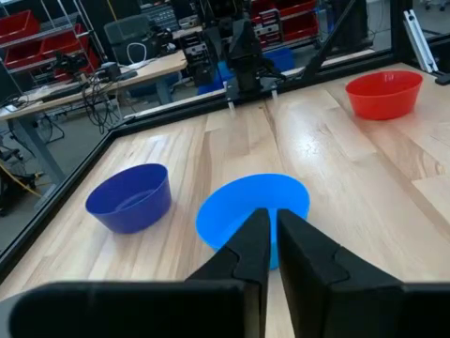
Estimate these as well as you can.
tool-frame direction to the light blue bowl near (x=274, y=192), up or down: down
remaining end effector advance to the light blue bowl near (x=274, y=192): 23 cm
